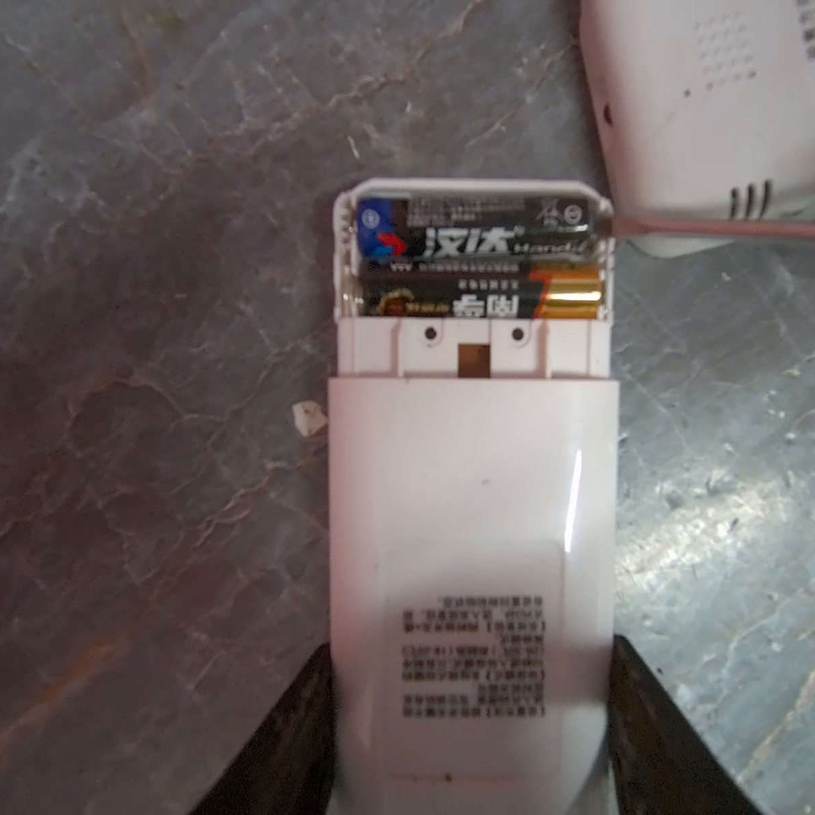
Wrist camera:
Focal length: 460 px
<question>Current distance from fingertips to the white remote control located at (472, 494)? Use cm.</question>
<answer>~3.9 centimeters</answer>
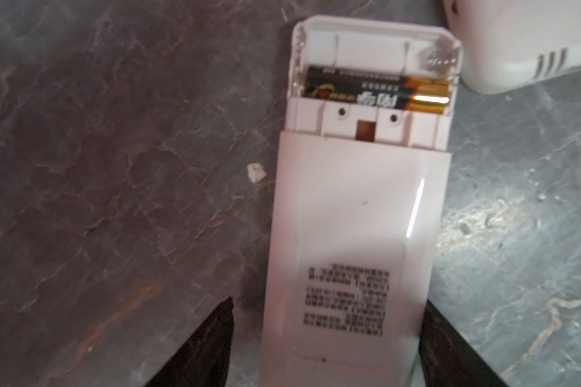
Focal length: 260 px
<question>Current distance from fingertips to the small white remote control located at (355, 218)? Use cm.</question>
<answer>~4.1 centimeters</answer>
